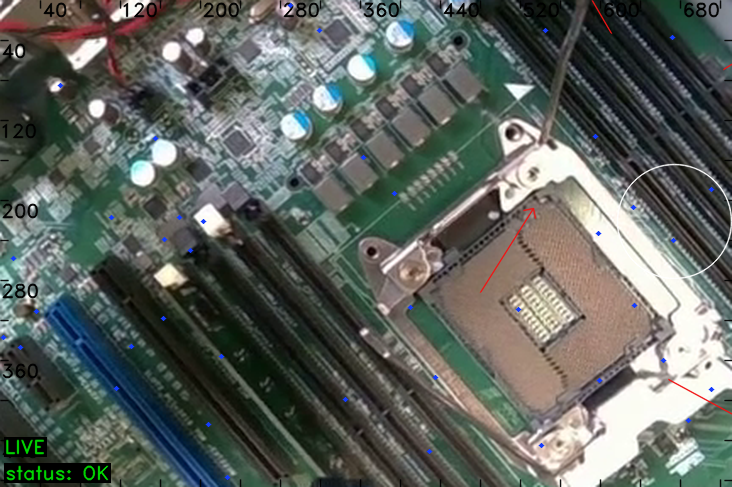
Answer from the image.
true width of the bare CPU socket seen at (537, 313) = 5 centimetres
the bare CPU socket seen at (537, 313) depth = 21 centimetres
